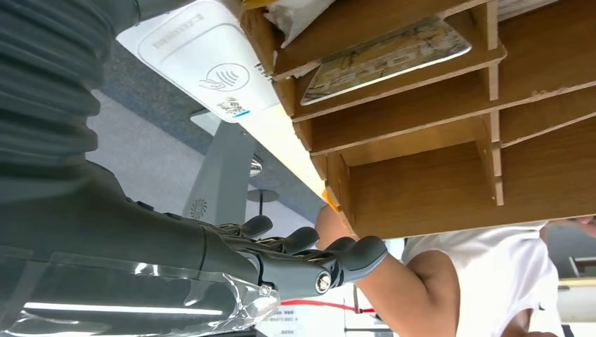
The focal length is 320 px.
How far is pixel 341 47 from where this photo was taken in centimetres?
15.7

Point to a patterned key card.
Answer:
[387,59]

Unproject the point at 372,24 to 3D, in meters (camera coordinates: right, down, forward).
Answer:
(0.036, -0.070, 0.152)

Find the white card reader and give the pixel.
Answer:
[204, 59]

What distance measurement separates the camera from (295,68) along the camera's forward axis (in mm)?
168

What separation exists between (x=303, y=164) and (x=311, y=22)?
0.32 m

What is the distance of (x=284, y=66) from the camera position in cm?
17.2

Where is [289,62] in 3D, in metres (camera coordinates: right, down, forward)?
(-0.004, -0.057, 0.171)

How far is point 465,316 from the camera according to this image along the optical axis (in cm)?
59.7

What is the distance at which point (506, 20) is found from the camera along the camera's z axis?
180mm

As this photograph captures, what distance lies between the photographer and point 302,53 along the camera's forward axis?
170 mm

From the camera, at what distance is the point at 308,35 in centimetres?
17.3

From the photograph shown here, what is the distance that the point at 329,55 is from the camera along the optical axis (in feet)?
0.52
